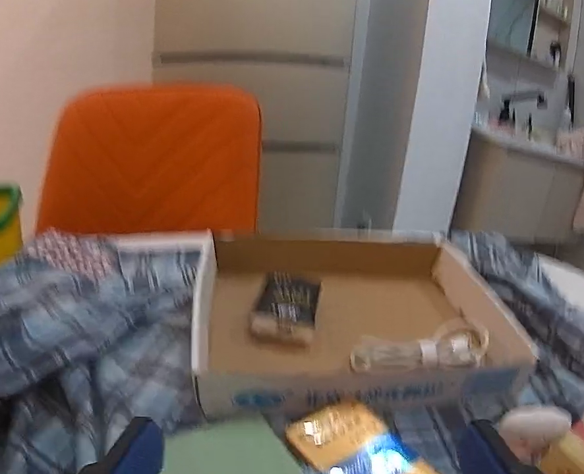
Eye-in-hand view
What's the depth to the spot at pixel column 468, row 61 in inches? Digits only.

45.5

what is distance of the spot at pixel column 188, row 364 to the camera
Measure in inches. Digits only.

10.7

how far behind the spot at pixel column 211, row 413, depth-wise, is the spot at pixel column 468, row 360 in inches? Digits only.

2.1

